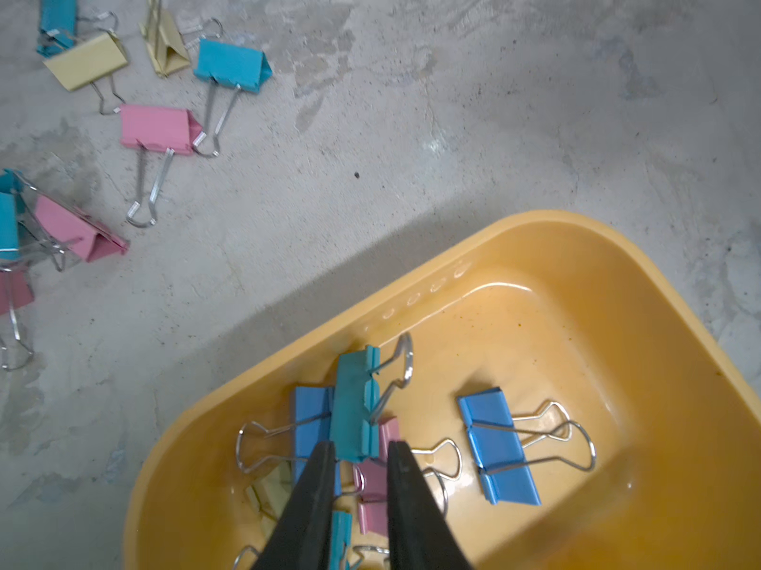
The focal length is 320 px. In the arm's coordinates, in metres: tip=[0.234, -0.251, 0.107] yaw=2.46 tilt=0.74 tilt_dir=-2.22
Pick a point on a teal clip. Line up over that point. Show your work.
Teal clip: at (354, 432)
Spot straight below the gripper: (366, 427)
Gap right in the picture ~ -0.006 m
Gap up in the picture ~ -0.002 m
Picture right, in the arm's axes = (cos(yaw), sin(yaw)) = (cos(2.46), sin(2.46)) = (-0.777, 0.630)
Picture up, in the arm's axes = (-sin(yaw), cos(yaw)) = (-0.630, -0.777)
Move = gap right * picture right + gap up * picture up = -0.006 * (-0.777, 0.630) + (-0.002) * (-0.630, -0.777) = (0.006, -0.002) m
Goal = tip + move = (0.234, -0.251) + (0.006, -0.002) = (0.240, -0.253) m
Length of the move = sqrt(0.006**2 + (-0.002)**2) = 0.006 m
Lined up before the move (within 0.02 m)? 0.006 < 0.02, so yes
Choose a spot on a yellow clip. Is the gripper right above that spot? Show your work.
Yellow clip: at (88, 62)
Spot straight below the gripper: (366, 427)
Gap right in the picture ~ -0.210 m
Gap up in the picture ~ 0.235 m
Picture right, in the arm's axes = (cos(yaw), sin(yaw)) = (cos(2.46), sin(2.46)) = (-0.777, 0.630)
Picture up, in the arm's axes = (-sin(yaw), cos(yaw)) = (-0.630, -0.777)
Move = gap right * picture right + gap up * picture up = -0.210 * (-0.777, 0.630) + 0.235 * (-0.630, -0.777) = (0.015, -0.315) m
Goal = tip + move = (0.234, -0.251) + (0.015, -0.315) = (0.249, -0.566) m
Length of the move = sqrt(0.015**2 + (-0.315)**2) = 0.315 m
Lined up (within 0.02 m)? 0.315 >= 0.02, so no
